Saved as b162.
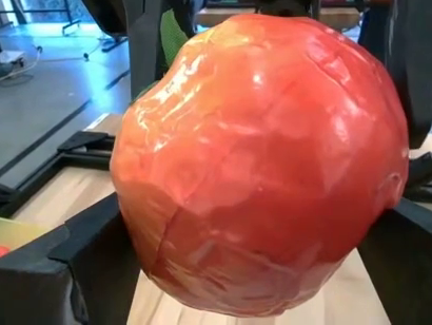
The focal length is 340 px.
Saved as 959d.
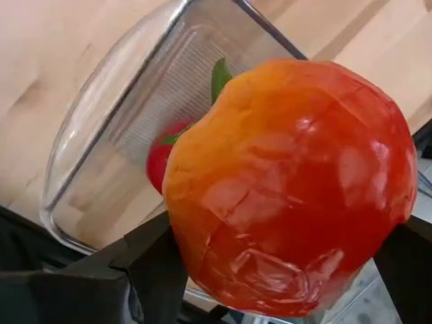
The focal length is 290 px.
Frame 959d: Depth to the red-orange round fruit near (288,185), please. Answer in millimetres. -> Approx. 69mm
